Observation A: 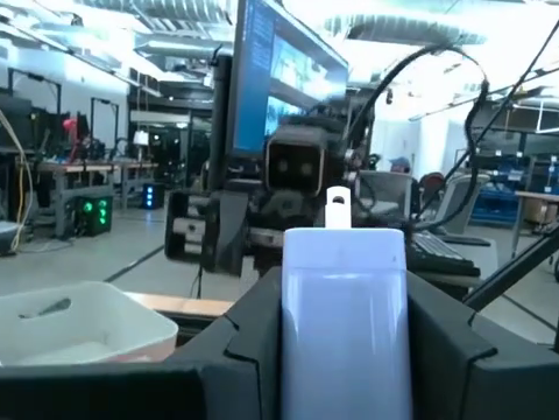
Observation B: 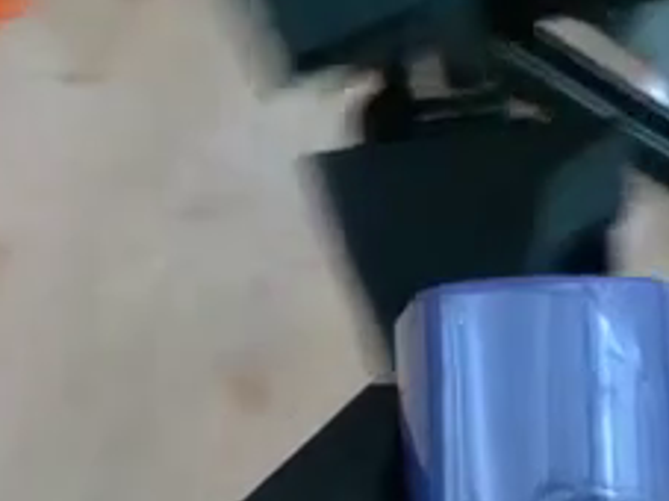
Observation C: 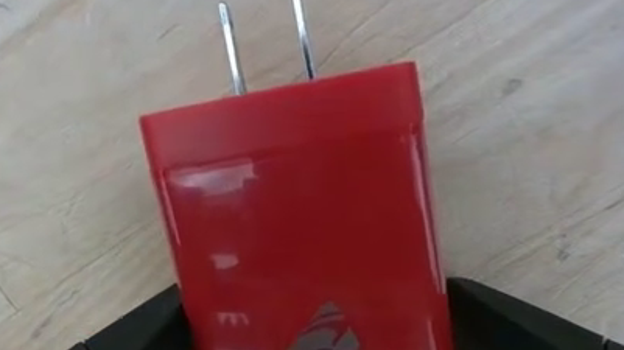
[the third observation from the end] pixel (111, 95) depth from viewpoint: 5.5 m
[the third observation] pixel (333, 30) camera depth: 0.1 m
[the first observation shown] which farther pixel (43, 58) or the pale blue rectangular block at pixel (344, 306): Pixel (43, 58)
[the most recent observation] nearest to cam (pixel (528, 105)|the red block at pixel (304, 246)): The red block at pixel (304, 246)
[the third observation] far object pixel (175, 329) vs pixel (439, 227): Pixel (439, 227)
